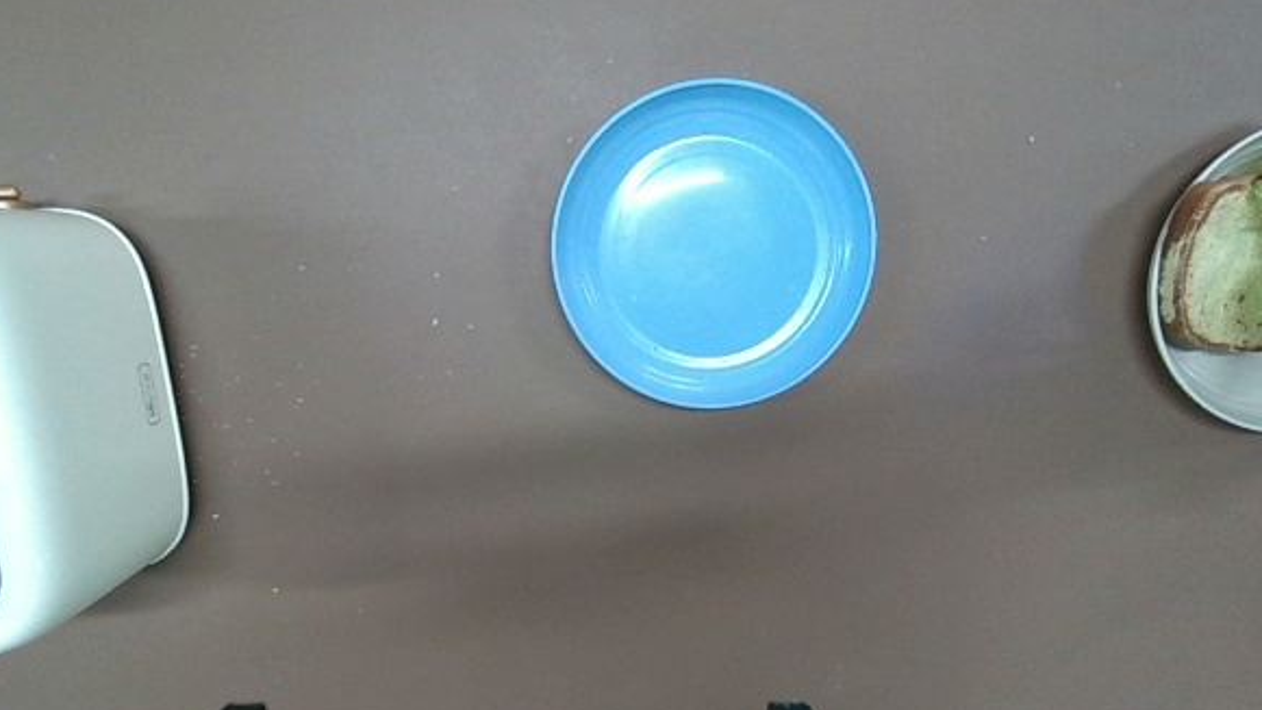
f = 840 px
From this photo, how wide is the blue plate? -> 19.8 cm.
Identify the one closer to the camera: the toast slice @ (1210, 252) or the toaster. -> The toaster.
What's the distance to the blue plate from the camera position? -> 52.5 cm.
